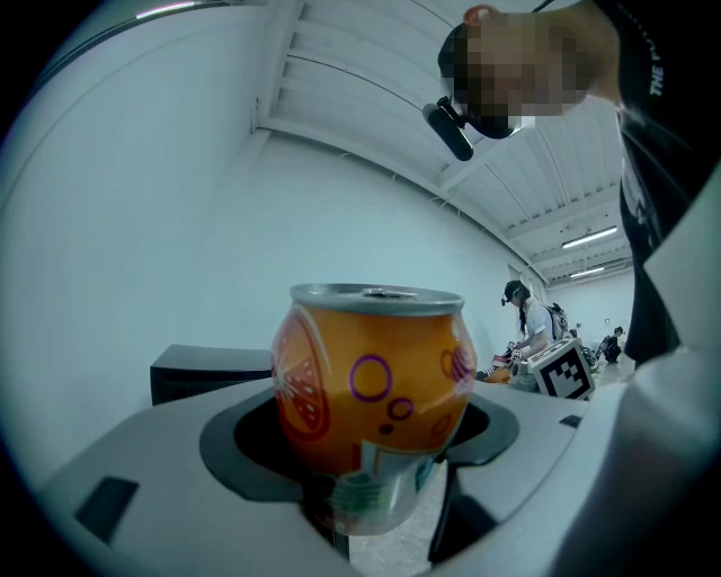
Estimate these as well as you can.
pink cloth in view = False.
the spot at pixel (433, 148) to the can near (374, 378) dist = 207 cm.
